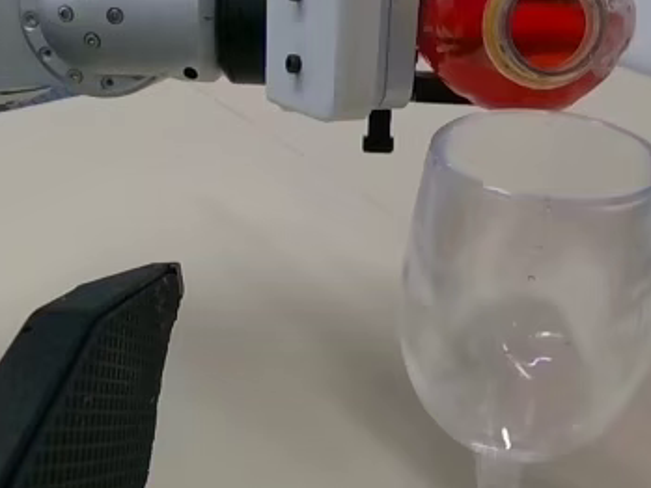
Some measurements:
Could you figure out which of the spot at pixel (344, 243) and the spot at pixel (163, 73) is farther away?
the spot at pixel (344, 243)
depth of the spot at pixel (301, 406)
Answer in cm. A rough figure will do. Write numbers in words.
thirty-five centimetres
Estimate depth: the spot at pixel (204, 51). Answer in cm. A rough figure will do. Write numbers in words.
twenty-five centimetres
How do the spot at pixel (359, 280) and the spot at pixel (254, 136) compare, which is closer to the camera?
the spot at pixel (359, 280)
